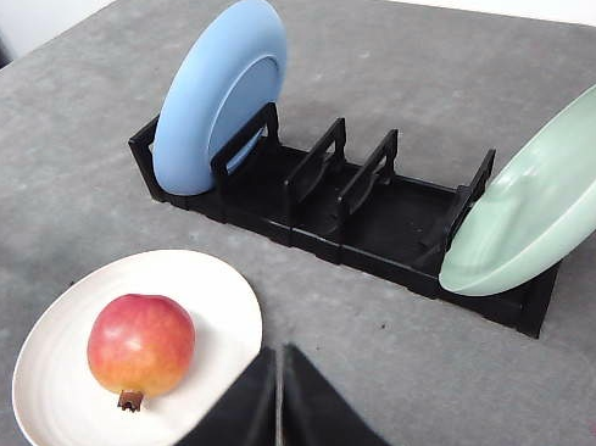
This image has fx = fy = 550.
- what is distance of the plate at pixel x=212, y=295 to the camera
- approximately 18.9 inches
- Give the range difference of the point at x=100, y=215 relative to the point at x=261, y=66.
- approximately 3.7 inches
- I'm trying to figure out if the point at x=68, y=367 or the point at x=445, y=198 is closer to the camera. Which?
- the point at x=68, y=367
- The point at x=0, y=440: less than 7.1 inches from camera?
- nope
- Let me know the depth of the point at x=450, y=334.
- approximately 17.1 inches
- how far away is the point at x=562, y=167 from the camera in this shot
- approximately 17.3 inches
